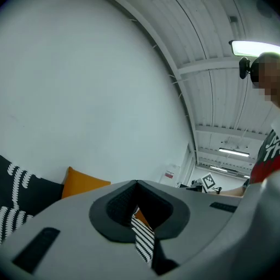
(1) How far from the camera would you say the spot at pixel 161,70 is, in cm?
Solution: 102 cm
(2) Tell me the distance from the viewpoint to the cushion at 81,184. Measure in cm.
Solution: 48 cm
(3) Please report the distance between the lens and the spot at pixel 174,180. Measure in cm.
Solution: 119 cm
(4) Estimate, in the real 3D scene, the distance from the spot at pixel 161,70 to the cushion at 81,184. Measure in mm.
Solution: 1659 mm
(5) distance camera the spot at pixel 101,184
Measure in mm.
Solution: 608 mm
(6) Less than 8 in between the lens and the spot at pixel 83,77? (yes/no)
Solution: No
